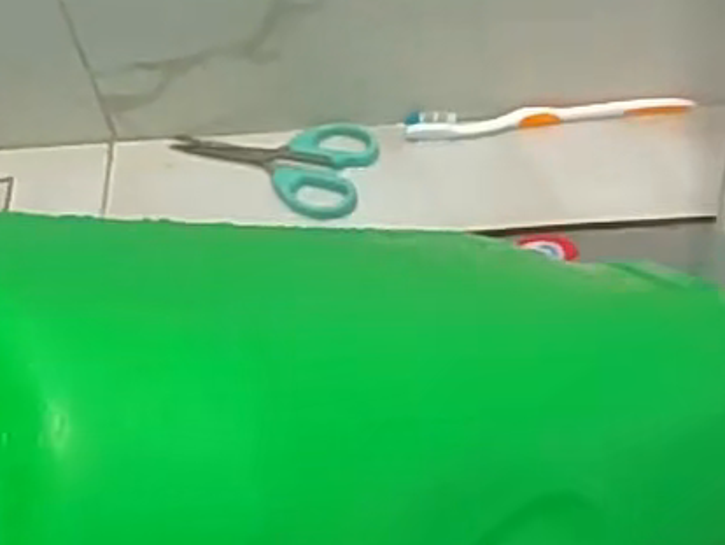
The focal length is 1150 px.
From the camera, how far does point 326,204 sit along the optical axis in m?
0.68

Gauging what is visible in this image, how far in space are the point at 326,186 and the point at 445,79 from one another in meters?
0.10

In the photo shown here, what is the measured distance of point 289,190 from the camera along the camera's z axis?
2.236ft

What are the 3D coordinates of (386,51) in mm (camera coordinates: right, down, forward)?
(14, -128, 662)

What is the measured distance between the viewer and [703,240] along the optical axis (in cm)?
67.1

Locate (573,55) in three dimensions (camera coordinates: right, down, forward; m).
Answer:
(0.124, -0.129, 0.667)

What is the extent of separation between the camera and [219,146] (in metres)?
0.71

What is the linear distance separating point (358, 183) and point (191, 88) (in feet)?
0.37

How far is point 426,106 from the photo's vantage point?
2.273 feet

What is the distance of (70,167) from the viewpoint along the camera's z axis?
0.72 m

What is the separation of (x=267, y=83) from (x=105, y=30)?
0.308 feet

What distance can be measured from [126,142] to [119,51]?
2.72 inches

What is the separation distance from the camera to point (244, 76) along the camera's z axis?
0.68 meters

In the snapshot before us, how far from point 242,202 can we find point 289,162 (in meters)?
0.04

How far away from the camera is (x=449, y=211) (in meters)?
0.68

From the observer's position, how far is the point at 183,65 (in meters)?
0.68

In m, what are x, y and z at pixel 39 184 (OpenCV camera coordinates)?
(-0.191, -0.053, 0.711)

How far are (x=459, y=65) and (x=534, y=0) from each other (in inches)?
2.45
